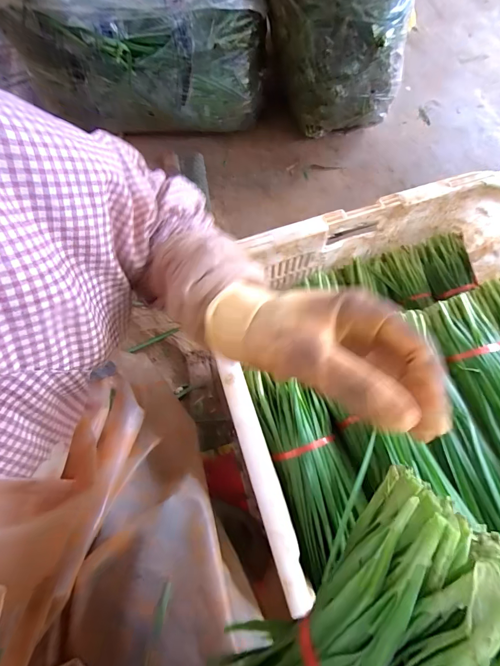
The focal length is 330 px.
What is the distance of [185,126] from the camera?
81.0 centimetres

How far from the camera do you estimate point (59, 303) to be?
0.619 ft

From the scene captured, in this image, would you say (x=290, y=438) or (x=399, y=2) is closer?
(x=290, y=438)

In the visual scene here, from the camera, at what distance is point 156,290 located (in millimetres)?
290

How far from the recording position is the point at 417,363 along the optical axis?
17.9 cm

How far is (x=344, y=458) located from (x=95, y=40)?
789 mm

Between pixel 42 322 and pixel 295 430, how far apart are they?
0.27 metres

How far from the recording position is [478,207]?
466mm

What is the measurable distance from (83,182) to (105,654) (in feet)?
1.08

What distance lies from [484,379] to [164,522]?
14.79 inches

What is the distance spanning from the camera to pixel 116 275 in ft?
0.81

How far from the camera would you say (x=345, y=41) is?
0.62 m

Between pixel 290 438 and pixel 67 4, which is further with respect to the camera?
pixel 67 4

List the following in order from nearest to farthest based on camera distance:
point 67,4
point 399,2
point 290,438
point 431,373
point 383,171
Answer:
point 431,373 → point 290,438 → point 67,4 → point 399,2 → point 383,171

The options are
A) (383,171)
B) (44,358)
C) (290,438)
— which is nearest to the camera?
(44,358)

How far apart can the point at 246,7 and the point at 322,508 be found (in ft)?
2.83

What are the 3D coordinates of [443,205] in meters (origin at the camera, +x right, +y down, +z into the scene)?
(0.283, -0.188, 0.453)

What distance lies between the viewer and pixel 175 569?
0.30 metres

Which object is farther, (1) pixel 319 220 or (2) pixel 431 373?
(1) pixel 319 220

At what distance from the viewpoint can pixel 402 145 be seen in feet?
2.82

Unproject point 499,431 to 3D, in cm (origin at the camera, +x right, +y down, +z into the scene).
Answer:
(28.2, 10.8, 38.1)

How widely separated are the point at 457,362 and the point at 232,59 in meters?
0.77

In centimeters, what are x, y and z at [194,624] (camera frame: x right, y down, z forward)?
(-3.9, 20.9, 27.6)
